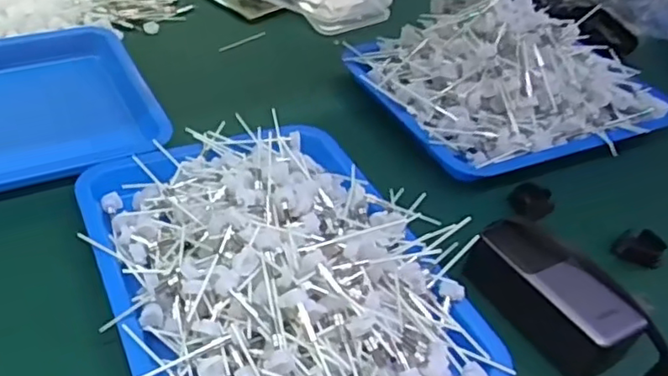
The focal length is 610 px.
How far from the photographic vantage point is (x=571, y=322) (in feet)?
1.590

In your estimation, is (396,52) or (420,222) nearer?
(420,222)

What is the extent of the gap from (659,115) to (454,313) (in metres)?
0.431

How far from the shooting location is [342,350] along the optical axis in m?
0.415

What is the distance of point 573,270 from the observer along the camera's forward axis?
52.0 cm

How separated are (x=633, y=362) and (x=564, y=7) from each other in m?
0.676

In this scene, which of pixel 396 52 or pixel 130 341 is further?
pixel 396 52

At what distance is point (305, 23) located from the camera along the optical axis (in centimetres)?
88.9

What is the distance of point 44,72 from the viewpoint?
74.2 cm

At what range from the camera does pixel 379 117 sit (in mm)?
780

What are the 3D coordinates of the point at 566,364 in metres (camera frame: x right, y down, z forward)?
(0.177, 0.138, 0.503)

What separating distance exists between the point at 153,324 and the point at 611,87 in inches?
23.73

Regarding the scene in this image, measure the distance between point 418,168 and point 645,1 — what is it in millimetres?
522

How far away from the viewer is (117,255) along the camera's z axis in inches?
18.48

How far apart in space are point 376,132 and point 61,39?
417 mm

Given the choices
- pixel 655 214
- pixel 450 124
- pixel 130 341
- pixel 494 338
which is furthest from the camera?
pixel 655 214

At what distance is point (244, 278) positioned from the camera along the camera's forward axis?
1.368ft

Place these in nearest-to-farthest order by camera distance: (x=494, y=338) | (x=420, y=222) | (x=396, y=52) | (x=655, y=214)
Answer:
(x=494, y=338), (x=420, y=222), (x=396, y=52), (x=655, y=214)

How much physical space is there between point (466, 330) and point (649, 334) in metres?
0.133

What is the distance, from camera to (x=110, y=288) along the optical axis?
447 mm

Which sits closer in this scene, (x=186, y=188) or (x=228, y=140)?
(x=186, y=188)

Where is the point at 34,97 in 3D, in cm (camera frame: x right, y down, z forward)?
(-36.9, -11.3, 70.6)

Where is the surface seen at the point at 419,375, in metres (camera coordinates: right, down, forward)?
(0.057, 0.129, 0.425)
